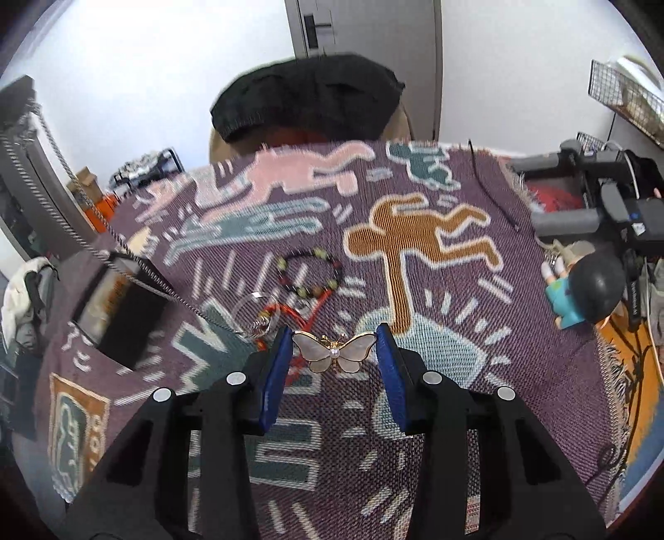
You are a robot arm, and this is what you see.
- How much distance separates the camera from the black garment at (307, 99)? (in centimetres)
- 53cm
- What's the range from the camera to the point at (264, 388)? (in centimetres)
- 8cm
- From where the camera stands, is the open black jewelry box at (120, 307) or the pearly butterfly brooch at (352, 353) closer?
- the pearly butterfly brooch
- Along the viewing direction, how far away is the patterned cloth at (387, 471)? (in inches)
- 5in
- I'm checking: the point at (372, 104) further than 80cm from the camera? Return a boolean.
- false
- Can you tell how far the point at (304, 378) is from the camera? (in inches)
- 8in
